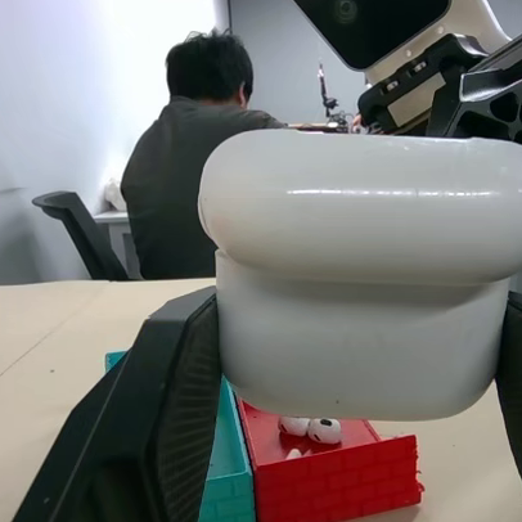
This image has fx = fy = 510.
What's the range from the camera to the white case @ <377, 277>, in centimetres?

8cm from the camera.

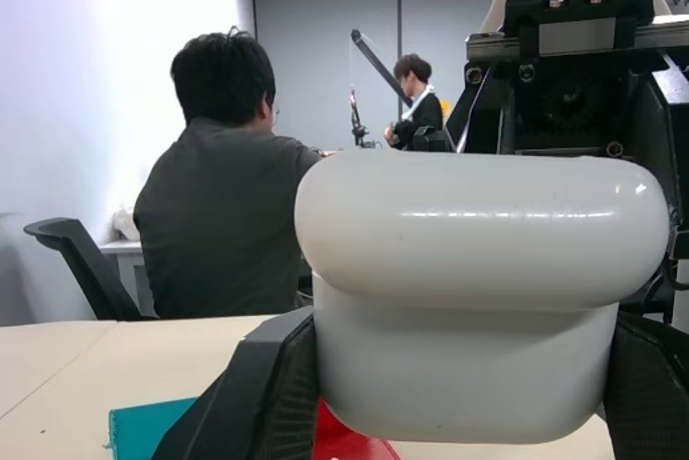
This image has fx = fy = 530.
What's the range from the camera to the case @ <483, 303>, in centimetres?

8cm from the camera.

